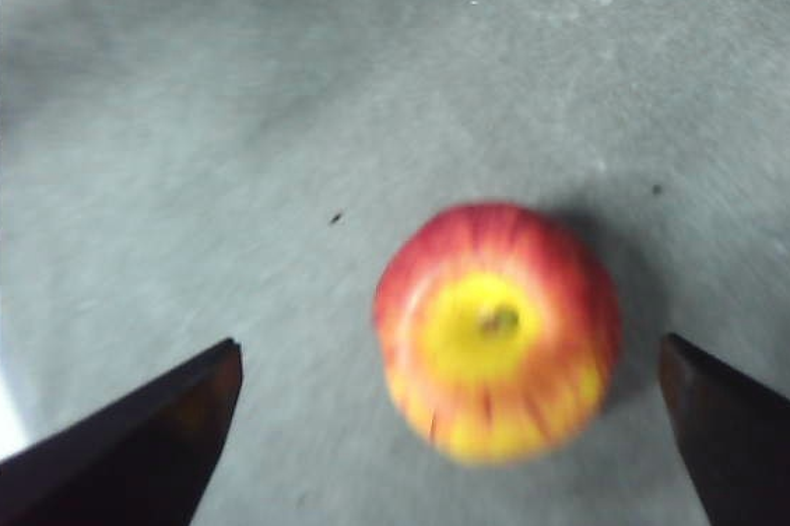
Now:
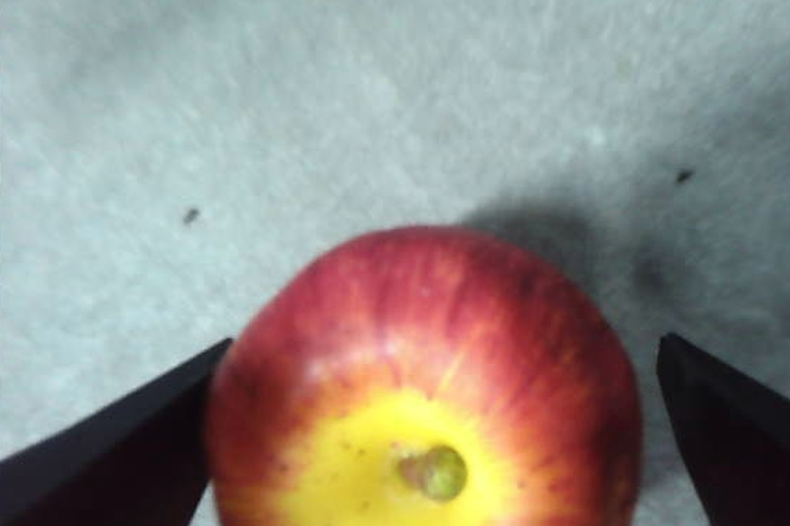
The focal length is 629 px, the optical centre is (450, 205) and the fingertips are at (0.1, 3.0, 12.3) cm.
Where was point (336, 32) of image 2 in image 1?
[434, 101]
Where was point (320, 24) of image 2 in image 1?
[424, 96]
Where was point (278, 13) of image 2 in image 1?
[397, 89]
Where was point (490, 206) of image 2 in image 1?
[533, 209]
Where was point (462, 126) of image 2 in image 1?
[514, 160]
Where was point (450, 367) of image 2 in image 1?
[510, 259]
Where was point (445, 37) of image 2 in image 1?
[504, 103]
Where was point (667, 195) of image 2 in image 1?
[646, 202]
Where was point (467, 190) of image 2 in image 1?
[518, 200]
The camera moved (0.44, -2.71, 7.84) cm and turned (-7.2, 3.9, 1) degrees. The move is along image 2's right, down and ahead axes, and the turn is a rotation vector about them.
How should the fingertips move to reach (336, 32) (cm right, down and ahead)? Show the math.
Match in image 1: (434, 101)
Lens distortion: small
Without the rotation = (434, 101) rotated by (7.2, -3.9, -1) degrees = (387, 18)
Shift in x = 387 - 336 = 51 px
Pixels from centre = 387 - 450 = -63 px
Depth = (focal length * move right - pixels from centre * move ahead) / shift = (629 * 0.44 - (-63) * 7.84) / 51 = (276.76 - (-493.92)) / 51 = 770.68 / 51 = 15.1 cm
Right of the camera = (x - centre x) * depth / focal length = (336 - 450) * 15.1 / 629 = -2.7 cm
Down from the camera = (y - centre y) * depth / focal length = (32 - 205) * 15.1 / 629 = -4.2 cm
Offset = (right, down, depth) - fingertips = (-2.7, -4.2, 15.1) - (0.1, 3.0, 12.3) = (-2.8, -7.2, 2.8) cm
Between the fingers? no
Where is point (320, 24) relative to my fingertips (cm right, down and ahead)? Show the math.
Match in image 1: (424, 96)
Lens distortion: small
Without the rotation = (424, 96) rotated by (7.2, -3.9, -1) degrees = (377, 12)
Shift in x = 377 - 320 = 57 px
Pixels from centre = 377 - 450 = -73 px
Depth = (focal length * move right - pixels from centre * move ahead) / shift = (629 * 0.44 - (-73) * 7.84) / 57 = (276.76 - (-572.32)) / 57 = 849.08 / 57 = 14.9 cm
Right of the camera = (x - centre x) * depth / focal length = (320 - 450) * 14.9 / 629 = -3.1 cm
Down from the camera = (y - centre y) * depth / focal length = (24 - 205) * 14.9 / 629 = -4.3 cm
Offset = (right, down, depth) - fingertips = (-3.1, -4.3, 14.9) - (0.1, 3.0, 12.3) = (-3.2, -7.3, 2.6) cm
Between the fingers? no
